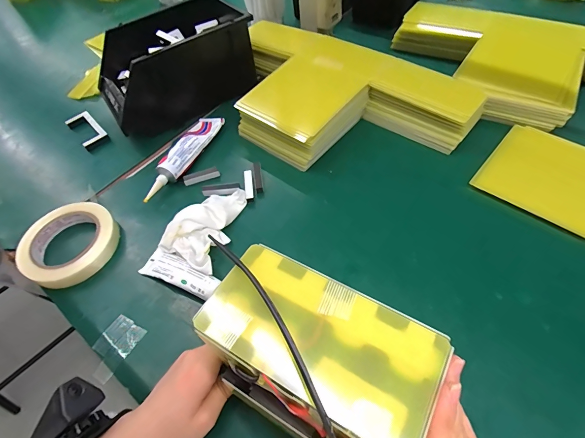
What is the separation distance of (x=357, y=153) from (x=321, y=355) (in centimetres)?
35.5

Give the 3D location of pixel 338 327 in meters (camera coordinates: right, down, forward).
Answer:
(0.027, 0.065, 0.202)

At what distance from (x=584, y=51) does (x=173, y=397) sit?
69.4 centimetres

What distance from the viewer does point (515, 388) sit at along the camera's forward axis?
307mm

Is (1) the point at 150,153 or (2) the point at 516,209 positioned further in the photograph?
(1) the point at 150,153

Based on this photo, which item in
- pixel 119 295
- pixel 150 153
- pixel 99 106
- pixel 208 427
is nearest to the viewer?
pixel 208 427

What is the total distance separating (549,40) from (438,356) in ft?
1.831

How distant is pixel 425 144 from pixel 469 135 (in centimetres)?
6.3

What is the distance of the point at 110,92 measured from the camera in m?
0.543

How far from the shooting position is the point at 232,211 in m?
0.433

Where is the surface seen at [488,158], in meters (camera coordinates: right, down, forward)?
(0.261, -0.082, 0.457)

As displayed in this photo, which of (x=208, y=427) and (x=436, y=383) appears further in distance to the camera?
(x=208, y=427)

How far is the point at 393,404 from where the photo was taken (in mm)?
176

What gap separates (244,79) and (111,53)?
8.74 inches

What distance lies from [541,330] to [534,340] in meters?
0.013

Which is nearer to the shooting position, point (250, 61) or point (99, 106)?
point (250, 61)

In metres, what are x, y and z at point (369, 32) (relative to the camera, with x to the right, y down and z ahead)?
(0.165, -0.401, 0.723)

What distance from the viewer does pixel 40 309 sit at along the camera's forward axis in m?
1.188

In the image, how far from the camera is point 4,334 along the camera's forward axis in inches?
44.37

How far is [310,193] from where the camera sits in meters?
0.466

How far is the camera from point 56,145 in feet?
1.747

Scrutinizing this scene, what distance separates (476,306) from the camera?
1.148 ft

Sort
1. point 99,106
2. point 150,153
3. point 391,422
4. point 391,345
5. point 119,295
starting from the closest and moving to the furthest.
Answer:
1. point 391,422
2. point 391,345
3. point 119,295
4. point 150,153
5. point 99,106
